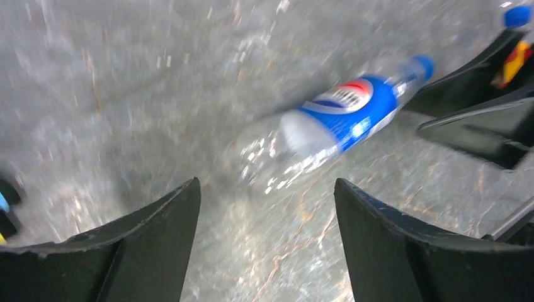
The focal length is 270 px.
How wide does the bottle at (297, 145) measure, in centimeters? 4.9 cm
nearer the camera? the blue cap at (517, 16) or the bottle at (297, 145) the bottle
